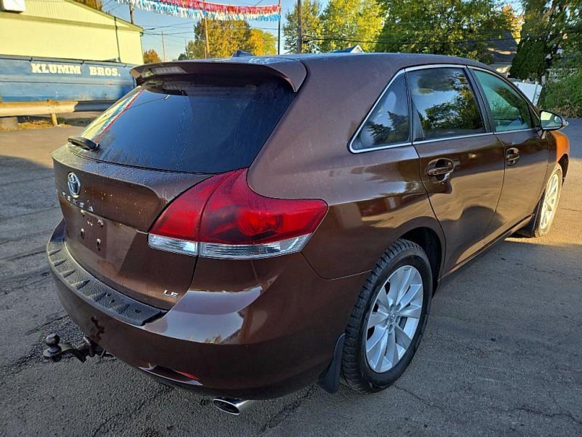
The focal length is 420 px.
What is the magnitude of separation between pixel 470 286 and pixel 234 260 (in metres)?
2.59

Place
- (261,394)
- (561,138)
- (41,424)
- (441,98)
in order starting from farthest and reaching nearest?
(561,138), (441,98), (41,424), (261,394)

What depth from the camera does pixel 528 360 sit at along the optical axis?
2523mm

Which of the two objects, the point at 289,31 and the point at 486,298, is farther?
the point at 289,31

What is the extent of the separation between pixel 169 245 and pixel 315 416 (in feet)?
3.87

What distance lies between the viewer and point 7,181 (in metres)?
6.66

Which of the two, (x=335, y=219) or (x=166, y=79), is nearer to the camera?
(x=335, y=219)

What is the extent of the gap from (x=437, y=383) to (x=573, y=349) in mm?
1002

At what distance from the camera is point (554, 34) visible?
25.0 m

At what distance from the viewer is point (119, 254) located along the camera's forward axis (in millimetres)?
1815

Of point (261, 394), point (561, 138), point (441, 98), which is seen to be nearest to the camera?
point (261, 394)

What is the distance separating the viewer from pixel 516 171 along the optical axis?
3232 millimetres

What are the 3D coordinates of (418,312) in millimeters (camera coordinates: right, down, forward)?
(738, 546, 2412)

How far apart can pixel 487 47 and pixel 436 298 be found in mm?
32637

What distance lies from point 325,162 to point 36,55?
21180mm

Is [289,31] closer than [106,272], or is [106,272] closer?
[106,272]

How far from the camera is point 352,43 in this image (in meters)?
44.7

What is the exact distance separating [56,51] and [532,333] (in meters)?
21.9

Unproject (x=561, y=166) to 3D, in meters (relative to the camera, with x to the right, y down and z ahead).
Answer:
(2.88, -0.56, 4.44)

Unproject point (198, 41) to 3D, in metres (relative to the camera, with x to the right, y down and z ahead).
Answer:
(-13.64, -26.06, 61.28)

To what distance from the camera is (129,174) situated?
1.75m

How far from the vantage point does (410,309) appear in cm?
236

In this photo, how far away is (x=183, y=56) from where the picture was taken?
70438 millimetres
